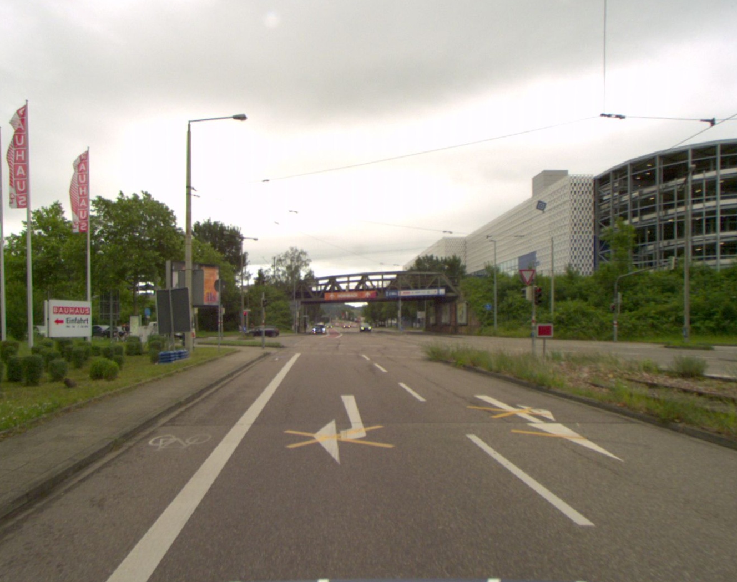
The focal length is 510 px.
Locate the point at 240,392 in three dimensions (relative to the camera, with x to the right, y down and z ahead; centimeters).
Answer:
(-311, 243, 1161)

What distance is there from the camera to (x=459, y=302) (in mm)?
65147

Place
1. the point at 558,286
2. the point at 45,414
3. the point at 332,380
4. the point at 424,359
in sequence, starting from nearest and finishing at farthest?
the point at 45,414 → the point at 332,380 → the point at 424,359 → the point at 558,286

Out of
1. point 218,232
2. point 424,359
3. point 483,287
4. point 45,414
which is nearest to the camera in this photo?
point 45,414

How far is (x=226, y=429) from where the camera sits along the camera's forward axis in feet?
25.2

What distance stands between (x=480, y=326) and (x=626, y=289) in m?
14.5

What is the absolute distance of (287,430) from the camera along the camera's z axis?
24.8 feet

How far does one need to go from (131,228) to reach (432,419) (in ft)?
129

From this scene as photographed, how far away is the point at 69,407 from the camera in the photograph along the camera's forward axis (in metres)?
8.17

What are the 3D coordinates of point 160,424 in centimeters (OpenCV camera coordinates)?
(-347, 220, 789)

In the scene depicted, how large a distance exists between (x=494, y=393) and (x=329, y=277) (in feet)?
222

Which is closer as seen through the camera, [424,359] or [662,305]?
[424,359]

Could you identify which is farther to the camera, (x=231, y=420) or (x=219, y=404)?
(x=219, y=404)

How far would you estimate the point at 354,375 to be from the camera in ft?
50.1

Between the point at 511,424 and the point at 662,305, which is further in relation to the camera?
the point at 662,305

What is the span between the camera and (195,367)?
616 inches

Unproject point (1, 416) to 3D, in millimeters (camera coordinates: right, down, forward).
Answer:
(-5488, 1874, 6938)

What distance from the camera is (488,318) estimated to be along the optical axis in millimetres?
58149

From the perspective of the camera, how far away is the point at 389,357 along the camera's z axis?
947 inches

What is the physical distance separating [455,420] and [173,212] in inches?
1708

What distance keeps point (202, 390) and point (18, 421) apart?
15.2ft

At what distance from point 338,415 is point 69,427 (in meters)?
4.31

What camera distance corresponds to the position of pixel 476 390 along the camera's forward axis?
12476 millimetres
